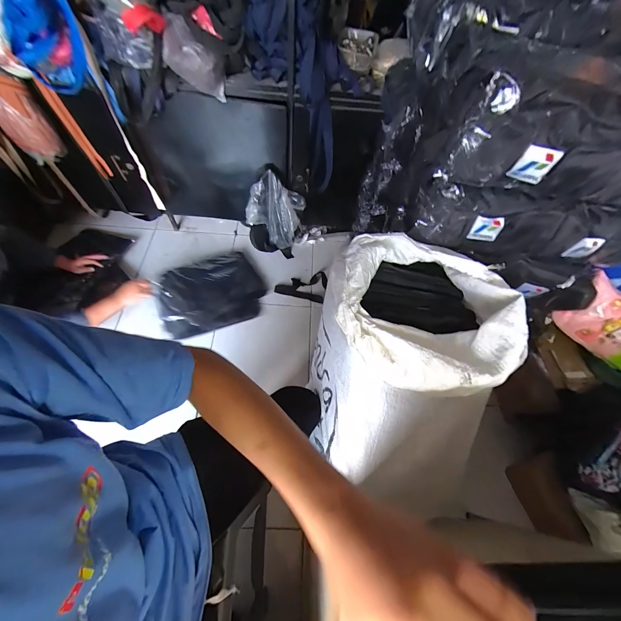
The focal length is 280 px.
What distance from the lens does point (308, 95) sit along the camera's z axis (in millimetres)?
849

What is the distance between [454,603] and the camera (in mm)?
163

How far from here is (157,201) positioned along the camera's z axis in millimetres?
1225

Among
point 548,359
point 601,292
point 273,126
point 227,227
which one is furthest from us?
point 227,227

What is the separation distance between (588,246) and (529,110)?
39.5 cm

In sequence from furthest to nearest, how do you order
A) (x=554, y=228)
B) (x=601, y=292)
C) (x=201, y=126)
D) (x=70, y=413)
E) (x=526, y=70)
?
(x=201, y=126) > (x=601, y=292) > (x=554, y=228) > (x=526, y=70) > (x=70, y=413)

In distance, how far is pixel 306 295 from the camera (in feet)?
4.220

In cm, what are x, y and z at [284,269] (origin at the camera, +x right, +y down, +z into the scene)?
(-13.0, -20.4, 137.7)

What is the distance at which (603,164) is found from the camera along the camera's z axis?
1.510ft

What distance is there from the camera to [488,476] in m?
1.053

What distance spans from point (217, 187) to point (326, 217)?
2.049 ft

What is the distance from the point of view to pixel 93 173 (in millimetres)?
1106

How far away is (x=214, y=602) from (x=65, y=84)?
131.6cm

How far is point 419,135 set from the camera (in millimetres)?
663

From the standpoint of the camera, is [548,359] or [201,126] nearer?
[548,359]

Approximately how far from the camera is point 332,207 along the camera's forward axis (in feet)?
4.452

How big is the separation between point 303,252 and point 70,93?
96.8 centimetres

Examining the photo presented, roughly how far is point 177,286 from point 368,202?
0.813 m

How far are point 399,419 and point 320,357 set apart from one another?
0.224 metres

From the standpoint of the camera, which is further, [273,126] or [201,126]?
[201,126]

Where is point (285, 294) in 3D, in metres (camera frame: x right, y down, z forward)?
(-0.117, -0.075, 1.297)

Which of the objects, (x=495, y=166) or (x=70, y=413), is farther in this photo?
(x=495, y=166)

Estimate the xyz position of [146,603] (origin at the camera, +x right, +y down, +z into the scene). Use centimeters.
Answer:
(-17.9, 31.8, 30.1)
